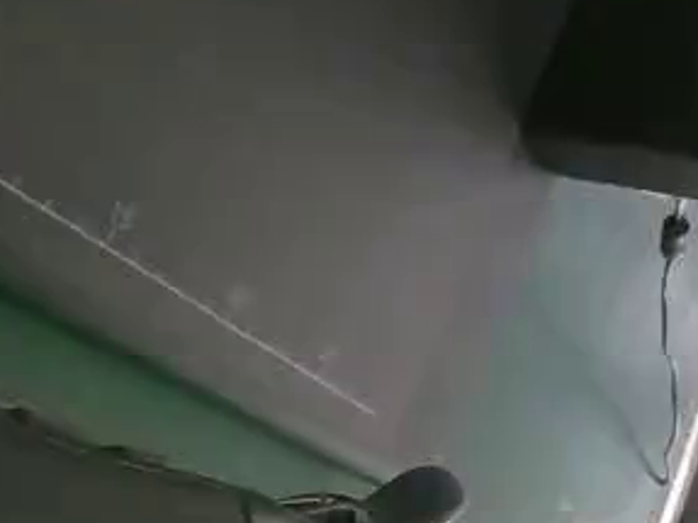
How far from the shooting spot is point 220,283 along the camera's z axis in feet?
1.05

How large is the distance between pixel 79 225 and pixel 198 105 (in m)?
0.05

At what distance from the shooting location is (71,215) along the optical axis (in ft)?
0.91

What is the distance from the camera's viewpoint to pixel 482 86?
39.9 centimetres

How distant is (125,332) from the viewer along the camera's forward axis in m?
0.30

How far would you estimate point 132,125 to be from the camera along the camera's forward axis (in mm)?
284

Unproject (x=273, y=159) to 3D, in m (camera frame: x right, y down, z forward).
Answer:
(-0.020, -0.030, 0.324)

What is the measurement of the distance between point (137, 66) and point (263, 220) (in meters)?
0.06

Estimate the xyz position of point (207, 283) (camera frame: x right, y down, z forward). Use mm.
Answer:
(-38, 6, 314)

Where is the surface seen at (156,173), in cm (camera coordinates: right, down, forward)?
(-4.8, -2.3, 29.2)

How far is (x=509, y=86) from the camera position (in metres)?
0.42

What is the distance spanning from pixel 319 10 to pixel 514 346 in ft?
0.65

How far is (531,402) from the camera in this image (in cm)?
49.3

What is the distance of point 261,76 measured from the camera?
12.32 inches

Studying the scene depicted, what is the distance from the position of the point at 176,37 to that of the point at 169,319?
76 mm

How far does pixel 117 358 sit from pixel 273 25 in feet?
0.33

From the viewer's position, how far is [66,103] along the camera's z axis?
0.880ft

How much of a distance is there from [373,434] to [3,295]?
0.526 ft
